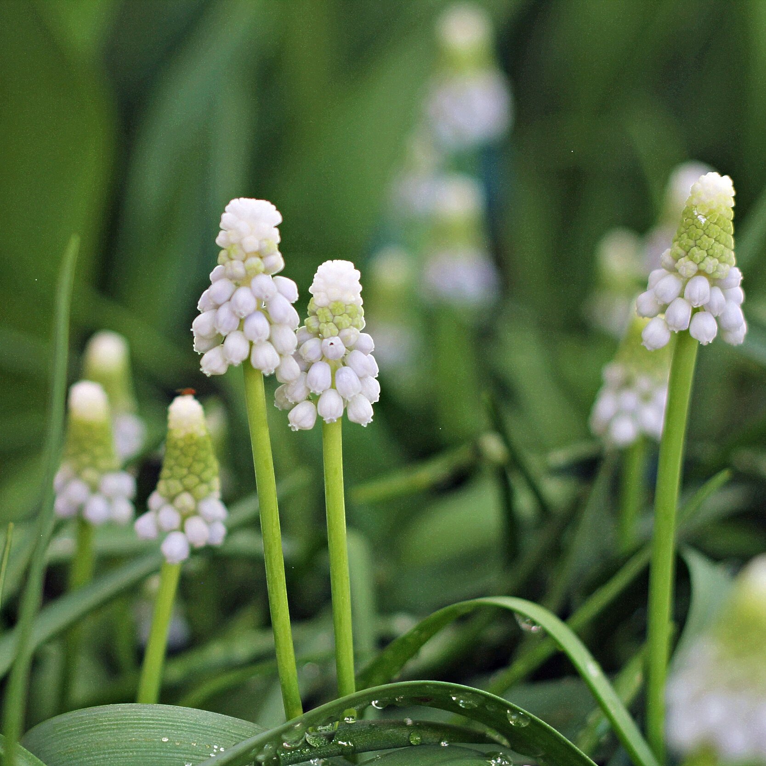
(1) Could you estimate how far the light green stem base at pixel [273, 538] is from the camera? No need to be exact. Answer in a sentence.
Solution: It's roughly 263 mm from the lens.
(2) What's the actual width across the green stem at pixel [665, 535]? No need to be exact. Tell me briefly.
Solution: About 4 mm, judging by the image.
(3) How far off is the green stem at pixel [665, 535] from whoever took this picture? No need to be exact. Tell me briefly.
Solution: Maybe 284 mm.
